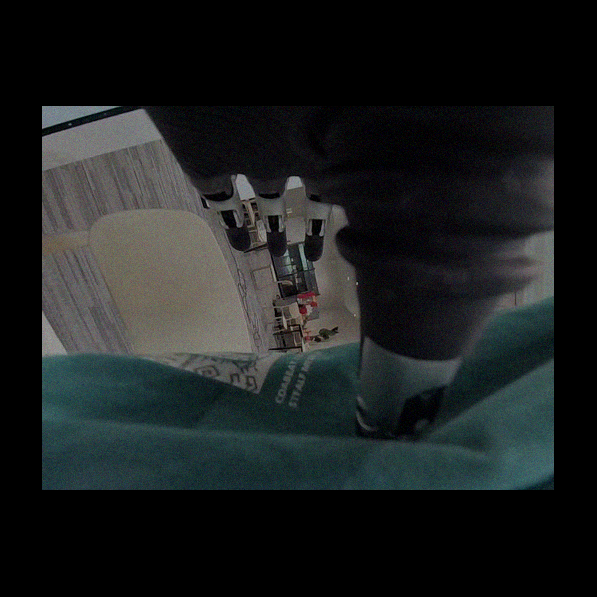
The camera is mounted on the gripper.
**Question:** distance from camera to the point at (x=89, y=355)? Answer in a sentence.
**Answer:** The picture puts the point at (x=89, y=355) at a depth of 12.6cm.

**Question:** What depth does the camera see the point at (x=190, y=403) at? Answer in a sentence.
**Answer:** From where the picture was taken, the point at (x=190, y=403) is about 11.6cm away.

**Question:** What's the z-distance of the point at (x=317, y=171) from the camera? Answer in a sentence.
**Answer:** The distance between the lens and the point at (x=317, y=171) is 5.8cm.

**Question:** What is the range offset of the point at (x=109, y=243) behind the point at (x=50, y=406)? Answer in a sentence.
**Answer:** The point at (x=109, y=243) is more remote from the camera than the point at (x=50, y=406) by 25.9cm.

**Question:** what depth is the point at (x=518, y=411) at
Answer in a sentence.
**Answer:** Measured from the camera, the point at (x=518, y=411) is 7.0cm away.

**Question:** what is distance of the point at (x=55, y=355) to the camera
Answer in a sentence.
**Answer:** From the lens, the point at (x=55, y=355) is about 12.6cm away.

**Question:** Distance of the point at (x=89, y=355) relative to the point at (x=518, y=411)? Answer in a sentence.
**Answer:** A string stretched from the point at (x=518, y=411) to the point at (x=89, y=355) would measure 18.3cm.

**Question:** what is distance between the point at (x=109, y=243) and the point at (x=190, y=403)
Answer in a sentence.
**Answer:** distance from the point at (x=109, y=243) to the point at (x=190, y=403) is roughly 36.2cm

